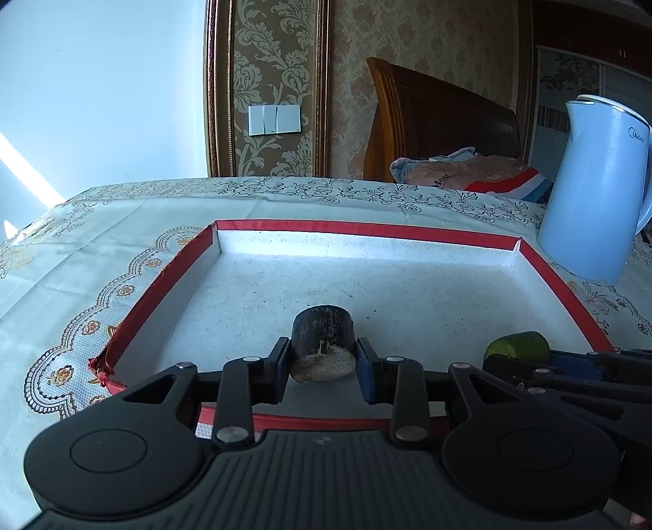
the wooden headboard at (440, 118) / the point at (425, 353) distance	136.9 centimetres
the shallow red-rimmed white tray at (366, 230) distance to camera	27.8 centimetres
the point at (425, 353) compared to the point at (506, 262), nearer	the point at (425, 353)
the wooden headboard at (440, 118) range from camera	121.8 centimetres
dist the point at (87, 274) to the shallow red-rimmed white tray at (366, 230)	29.3 centimetres
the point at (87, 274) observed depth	25.1 centimetres
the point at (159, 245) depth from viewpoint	30.9 centimetres
